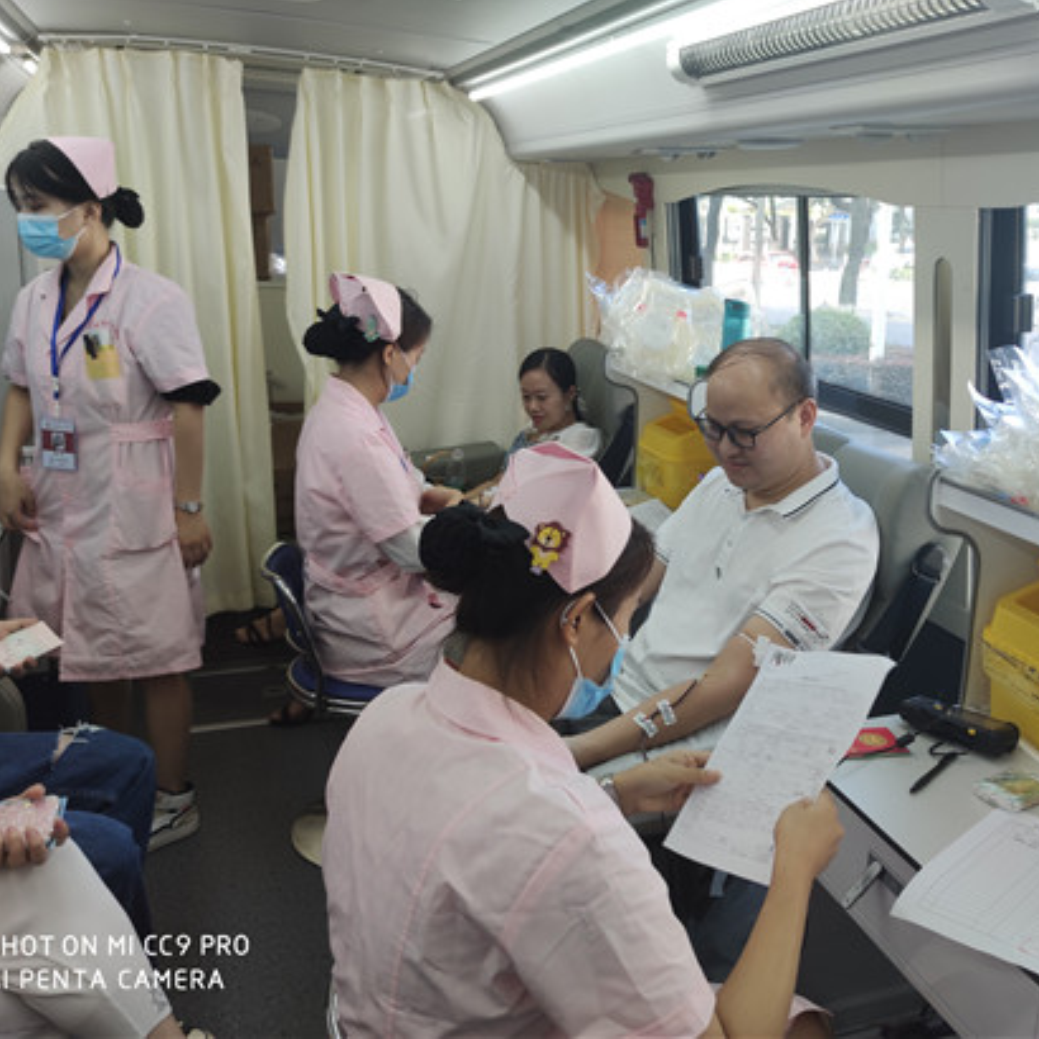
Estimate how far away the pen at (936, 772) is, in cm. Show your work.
Opposite edges: (909, 795), (955, 751)
Physical size across the view ~ 8.8 cm
Apparent size = sqrt((955 - 909)**2 + (795 - 751)**2) = 64 px
Focal length ~ 1050 px
Distance = focal length * physical size / apparent size = 1050 * 8.8 / 64 = 144.4 cm
